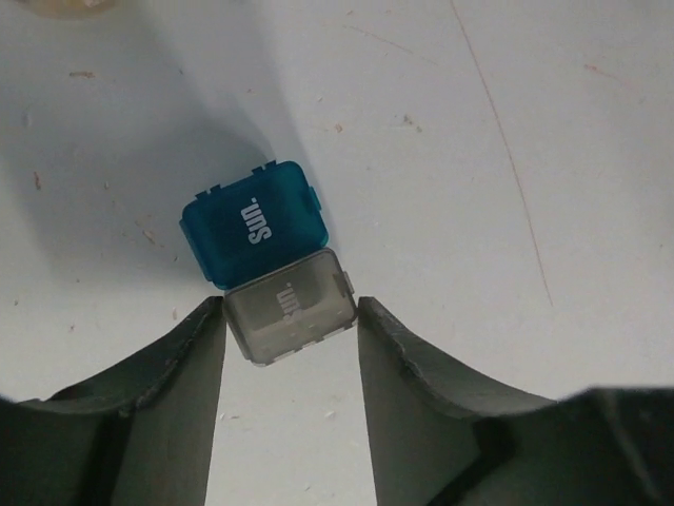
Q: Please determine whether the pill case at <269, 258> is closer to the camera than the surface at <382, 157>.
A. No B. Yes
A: B.
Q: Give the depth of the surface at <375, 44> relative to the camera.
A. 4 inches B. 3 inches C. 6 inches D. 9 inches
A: C.
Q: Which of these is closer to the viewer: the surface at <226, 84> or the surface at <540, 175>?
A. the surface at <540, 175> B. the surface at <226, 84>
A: B.
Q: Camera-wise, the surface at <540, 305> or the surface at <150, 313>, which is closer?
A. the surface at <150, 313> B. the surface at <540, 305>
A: A.
